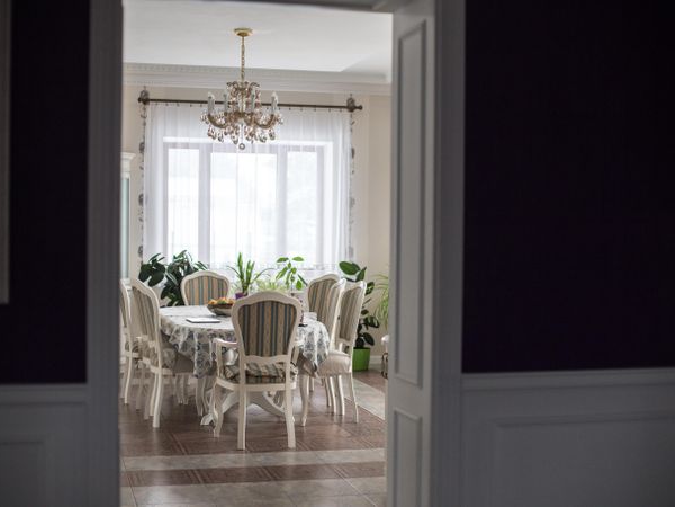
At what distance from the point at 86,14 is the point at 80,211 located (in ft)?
2.10

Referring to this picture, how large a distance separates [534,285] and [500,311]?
0.56ft

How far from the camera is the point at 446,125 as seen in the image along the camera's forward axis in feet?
10.6

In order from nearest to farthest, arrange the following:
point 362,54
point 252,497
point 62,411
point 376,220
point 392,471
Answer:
point 62,411 → point 392,471 → point 252,497 → point 362,54 → point 376,220

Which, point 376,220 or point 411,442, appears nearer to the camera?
point 411,442

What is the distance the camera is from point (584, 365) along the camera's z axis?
3.40 metres

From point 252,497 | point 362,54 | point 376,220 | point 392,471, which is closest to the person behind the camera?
point 392,471

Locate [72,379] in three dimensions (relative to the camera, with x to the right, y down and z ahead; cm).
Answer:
(-86, 41, 294)

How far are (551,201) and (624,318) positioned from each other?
535 mm

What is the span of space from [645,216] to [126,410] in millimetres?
4935

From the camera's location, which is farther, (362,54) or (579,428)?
(362,54)

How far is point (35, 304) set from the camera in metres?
2.91

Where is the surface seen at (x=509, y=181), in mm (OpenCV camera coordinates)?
(629, -262, 3314)

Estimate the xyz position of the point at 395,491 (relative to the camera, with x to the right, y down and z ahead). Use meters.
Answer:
(0.23, 0.93, 3.53)

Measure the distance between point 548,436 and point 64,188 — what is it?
195 centimetres

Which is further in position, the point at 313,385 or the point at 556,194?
the point at 313,385

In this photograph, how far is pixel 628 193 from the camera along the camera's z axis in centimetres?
344

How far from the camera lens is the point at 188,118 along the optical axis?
8.86m

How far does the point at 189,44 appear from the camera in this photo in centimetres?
762

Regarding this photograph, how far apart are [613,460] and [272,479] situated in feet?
7.47

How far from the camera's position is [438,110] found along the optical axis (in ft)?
10.6

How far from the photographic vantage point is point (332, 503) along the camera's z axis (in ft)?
15.4

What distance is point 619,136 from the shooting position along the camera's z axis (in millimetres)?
3428
